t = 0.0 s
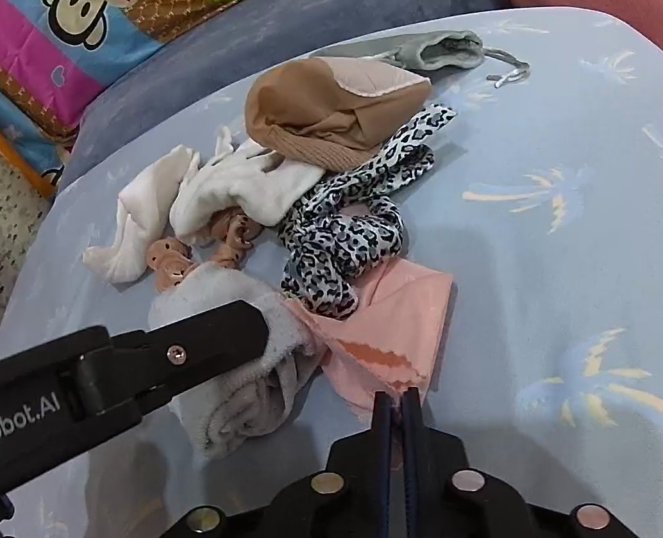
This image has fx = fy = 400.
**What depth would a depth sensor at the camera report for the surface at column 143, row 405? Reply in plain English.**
About 93 mm from the camera.

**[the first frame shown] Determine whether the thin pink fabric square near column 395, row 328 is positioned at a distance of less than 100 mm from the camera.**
No

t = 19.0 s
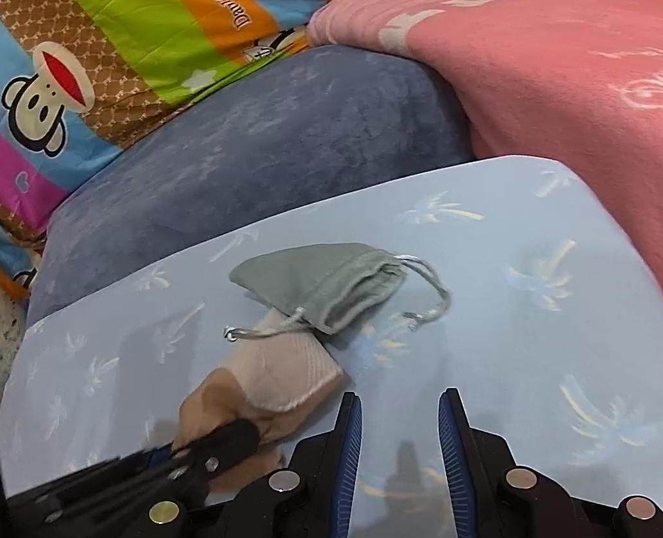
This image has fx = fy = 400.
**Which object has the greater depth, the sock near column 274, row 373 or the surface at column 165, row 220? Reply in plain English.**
The surface at column 165, row 220 is further.

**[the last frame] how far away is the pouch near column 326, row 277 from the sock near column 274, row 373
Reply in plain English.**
63 mm

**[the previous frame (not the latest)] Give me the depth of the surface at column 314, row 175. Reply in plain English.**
That's 183 mm.

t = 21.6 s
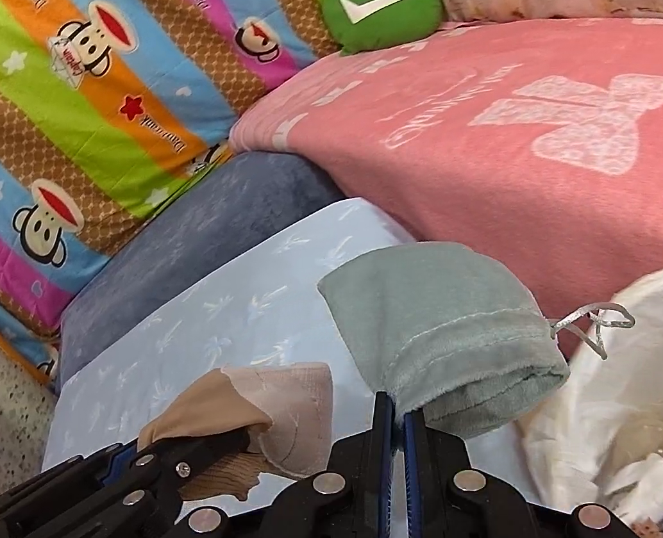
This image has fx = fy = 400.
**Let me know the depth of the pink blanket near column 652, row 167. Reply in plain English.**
Looks like 257 mm.

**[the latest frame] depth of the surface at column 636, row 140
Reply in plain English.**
289 mm.

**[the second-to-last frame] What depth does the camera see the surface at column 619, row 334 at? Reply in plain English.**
161 mm, roughly.

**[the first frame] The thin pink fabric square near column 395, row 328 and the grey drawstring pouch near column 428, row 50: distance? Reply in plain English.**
The distance is about 157 mm.

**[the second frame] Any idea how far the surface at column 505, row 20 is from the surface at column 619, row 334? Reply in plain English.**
It's about 415 mm.

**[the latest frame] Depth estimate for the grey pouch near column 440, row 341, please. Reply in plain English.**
Approximately 117 mm.

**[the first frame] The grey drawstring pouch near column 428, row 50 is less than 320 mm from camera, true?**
Yes

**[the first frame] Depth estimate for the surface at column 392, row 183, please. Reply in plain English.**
I'd estimate 168 mm.

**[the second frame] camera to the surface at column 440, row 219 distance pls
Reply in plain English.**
Close to 259 mm.

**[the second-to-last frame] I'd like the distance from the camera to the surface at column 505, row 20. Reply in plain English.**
386 mm.

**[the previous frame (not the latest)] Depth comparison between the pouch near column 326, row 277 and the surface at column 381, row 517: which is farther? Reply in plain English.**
The pouch near column 326, row 277, I'd say.

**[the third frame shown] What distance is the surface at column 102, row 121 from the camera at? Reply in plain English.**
Depth: 834 mm.

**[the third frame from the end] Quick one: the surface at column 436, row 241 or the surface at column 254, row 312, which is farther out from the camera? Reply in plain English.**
It's the surface at column 436, row 241.

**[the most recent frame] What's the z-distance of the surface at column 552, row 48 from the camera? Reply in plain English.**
Roughly 548 mm.

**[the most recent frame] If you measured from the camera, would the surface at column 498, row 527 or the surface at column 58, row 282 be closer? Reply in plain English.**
The surface at column 498, row 527 is nearer the lens.

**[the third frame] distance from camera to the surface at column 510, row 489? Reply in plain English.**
67 mm.

